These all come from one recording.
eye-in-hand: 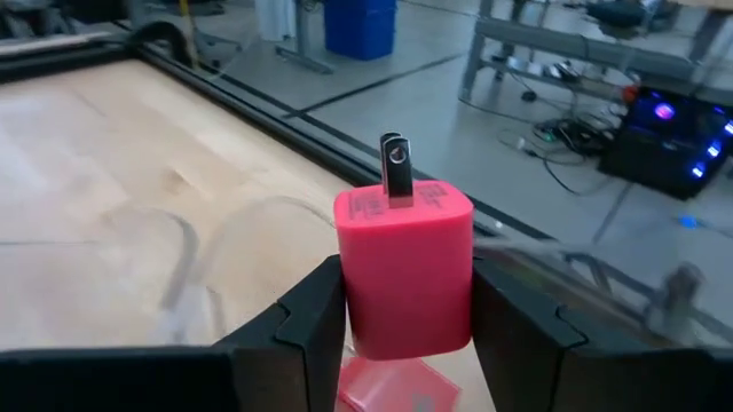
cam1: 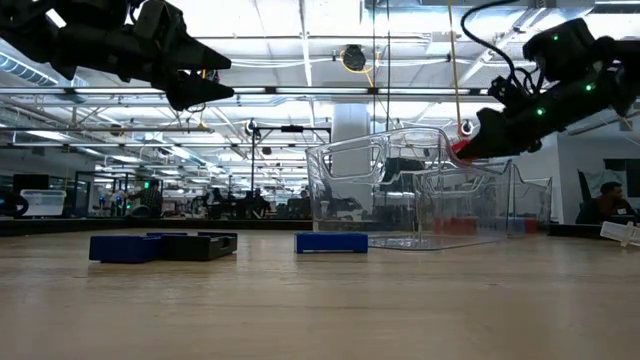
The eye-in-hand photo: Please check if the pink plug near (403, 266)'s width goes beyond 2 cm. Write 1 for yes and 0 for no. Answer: 1
